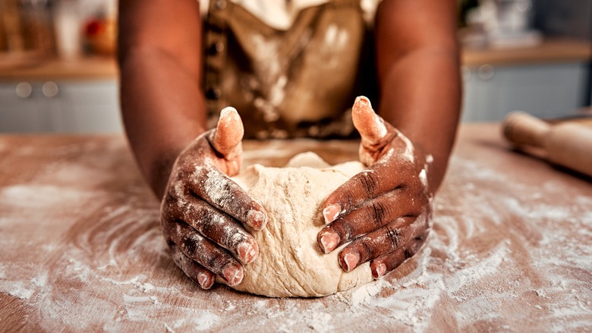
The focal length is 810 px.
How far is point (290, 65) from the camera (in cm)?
126.3
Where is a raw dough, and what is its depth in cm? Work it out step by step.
Location: (296, 229)
Edges: (296, 156), (297, 296)
Size in pixels = √((297 - 296)² + (296 - 156)²) = 140 px
Actual size ≈ 15.0 cm
Distance = focal length · actual size / size in pixels = 810 · 15.0 / 140 = 86.8 cm
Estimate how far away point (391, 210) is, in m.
0.874
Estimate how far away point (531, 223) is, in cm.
102.0
